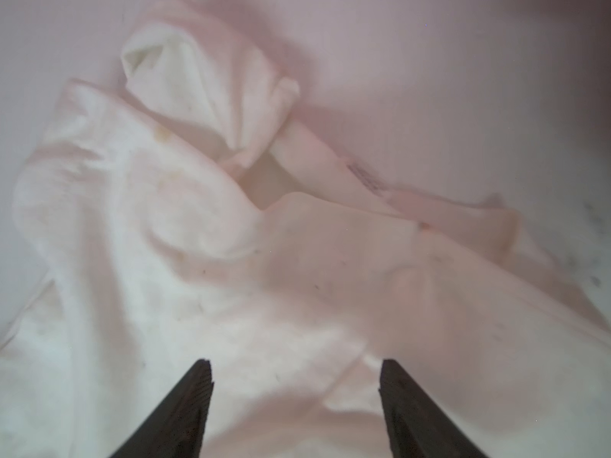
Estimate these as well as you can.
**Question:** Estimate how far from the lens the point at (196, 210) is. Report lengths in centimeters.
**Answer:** 11.6

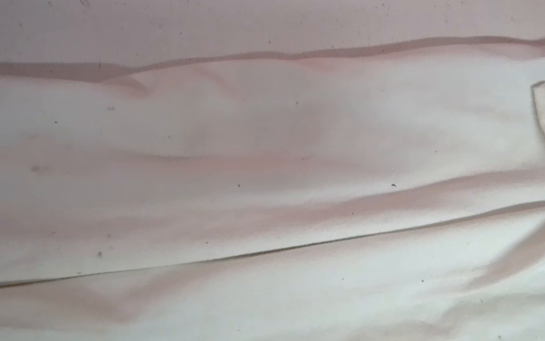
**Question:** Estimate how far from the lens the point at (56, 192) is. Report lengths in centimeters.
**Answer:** 25.1

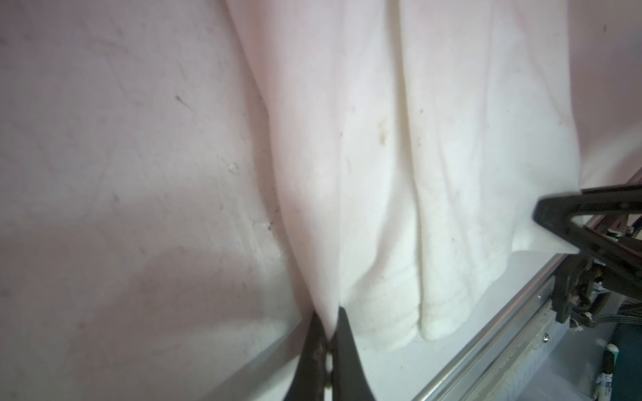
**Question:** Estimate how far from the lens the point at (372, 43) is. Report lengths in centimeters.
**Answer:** 7.0

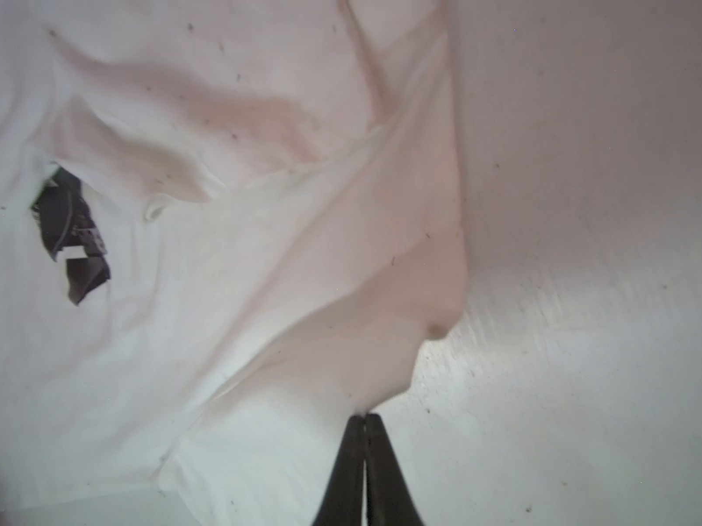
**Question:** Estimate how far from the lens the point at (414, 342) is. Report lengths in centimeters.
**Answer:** 14.3

